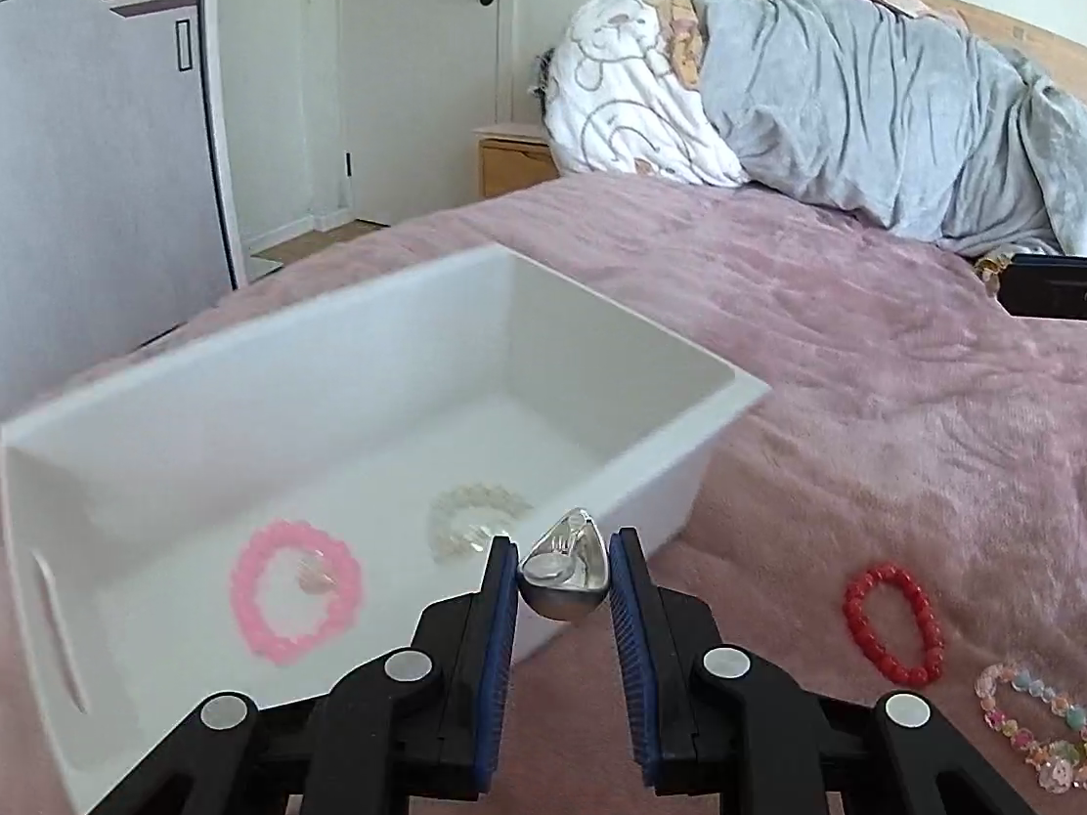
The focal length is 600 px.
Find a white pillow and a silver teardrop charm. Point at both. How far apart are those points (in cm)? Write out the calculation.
White pillow: pixel (627, 100), depth ≈ 93.5 cm
Silver teardrop charm: pixel (568, 576), depth ≈ 11.6 cm
Offset across the image ≈ 56.0 cm
Depth offset = 93.5 − 11.6 = 81.9 cm
Straight-line distance = √(offset across the image² + depth offset²) = √(56.0² + 81.9²) = 99.2 cm
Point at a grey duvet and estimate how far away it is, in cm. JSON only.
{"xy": [891, 119], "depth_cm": 82.2}
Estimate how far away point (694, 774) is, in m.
0.063
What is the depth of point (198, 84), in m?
1.260
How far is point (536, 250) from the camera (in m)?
0.614
